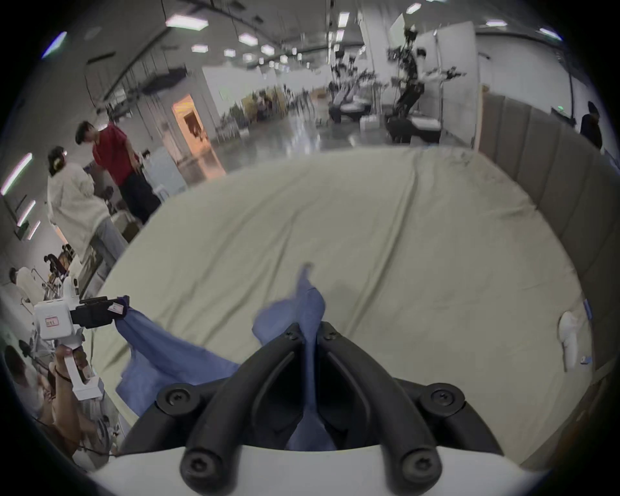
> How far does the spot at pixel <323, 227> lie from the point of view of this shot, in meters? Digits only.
0.447
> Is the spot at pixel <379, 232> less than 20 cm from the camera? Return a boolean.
false
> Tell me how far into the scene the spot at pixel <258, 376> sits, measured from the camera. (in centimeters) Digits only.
6.2
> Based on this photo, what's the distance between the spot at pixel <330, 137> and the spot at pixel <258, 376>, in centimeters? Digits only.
309.4
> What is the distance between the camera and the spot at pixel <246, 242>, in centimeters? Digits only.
47.2
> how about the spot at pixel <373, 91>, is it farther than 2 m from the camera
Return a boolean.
true
